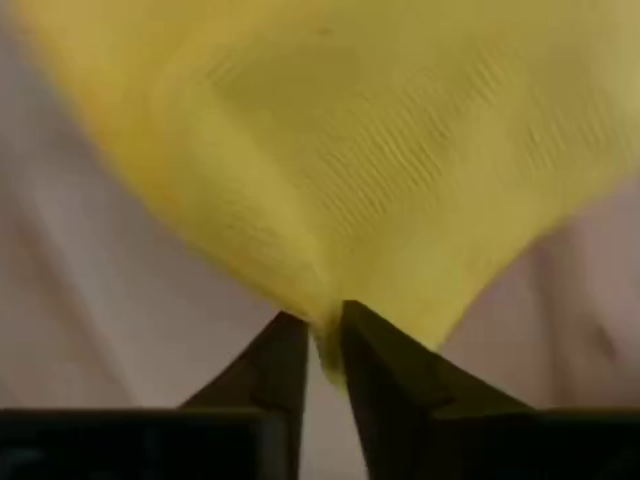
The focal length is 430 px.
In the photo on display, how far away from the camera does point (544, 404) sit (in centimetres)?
14.7

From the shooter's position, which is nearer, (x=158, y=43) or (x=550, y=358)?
(x=158, y=43)

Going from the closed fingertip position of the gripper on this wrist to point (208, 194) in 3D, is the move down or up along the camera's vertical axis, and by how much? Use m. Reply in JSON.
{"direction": "up", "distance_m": 0.031}

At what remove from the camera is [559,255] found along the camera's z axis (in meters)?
0.13

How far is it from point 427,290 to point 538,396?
6.1cm

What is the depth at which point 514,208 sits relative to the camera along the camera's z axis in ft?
0.39

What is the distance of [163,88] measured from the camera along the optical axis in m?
0.10

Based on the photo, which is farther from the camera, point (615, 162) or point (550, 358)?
point (550, 358)

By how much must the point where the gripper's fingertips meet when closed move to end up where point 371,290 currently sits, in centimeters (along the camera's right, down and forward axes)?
(1.2, -0.6, 1.0)

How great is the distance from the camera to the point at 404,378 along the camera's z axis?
0.224 feet

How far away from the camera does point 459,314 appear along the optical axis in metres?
0.13

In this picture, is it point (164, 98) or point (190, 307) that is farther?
point (190, 307)

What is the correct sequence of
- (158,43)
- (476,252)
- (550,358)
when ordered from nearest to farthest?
(158,43) < (476,252) < (550,358)

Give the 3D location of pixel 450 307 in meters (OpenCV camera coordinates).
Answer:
(0.036, 0.019, 0.125)

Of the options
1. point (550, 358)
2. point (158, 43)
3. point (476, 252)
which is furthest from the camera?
point (550, 358)

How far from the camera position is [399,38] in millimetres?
105

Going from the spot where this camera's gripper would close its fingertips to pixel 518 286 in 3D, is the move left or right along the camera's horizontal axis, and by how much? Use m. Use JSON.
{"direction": "right", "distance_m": 0.056}

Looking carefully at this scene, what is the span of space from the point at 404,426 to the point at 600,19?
0.10 m

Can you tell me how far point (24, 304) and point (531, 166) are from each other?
14.6 centimetres

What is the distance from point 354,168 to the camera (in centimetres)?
11.2

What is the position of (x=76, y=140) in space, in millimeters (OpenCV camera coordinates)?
(-63, -26, 107)

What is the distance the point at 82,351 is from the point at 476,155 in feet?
0.41

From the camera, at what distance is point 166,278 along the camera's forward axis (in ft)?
0.40

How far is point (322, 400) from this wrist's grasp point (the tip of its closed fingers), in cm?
4.4

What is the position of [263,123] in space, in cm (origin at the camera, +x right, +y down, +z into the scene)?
(-1.4, -2.9, 10.8)

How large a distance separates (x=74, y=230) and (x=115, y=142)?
0.03 metres

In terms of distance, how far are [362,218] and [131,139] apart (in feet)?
0.20
